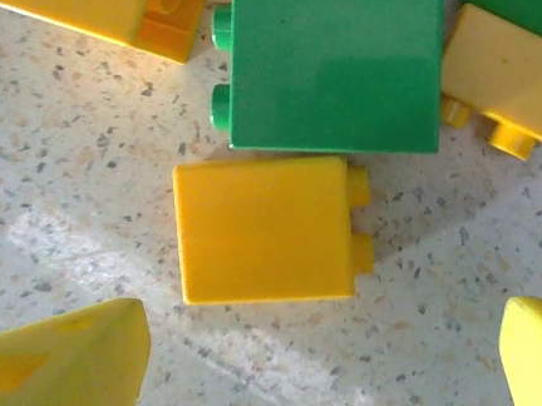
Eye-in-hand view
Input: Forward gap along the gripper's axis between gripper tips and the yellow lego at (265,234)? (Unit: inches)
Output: 0.7 inches
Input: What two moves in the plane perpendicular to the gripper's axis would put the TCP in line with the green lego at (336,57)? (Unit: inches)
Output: right by 0.1 inches; up by 1.8 inches
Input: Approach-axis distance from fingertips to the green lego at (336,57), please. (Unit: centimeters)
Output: 1.8 centimeters
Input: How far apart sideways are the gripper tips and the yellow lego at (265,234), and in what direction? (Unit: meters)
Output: left by 0.012 meters
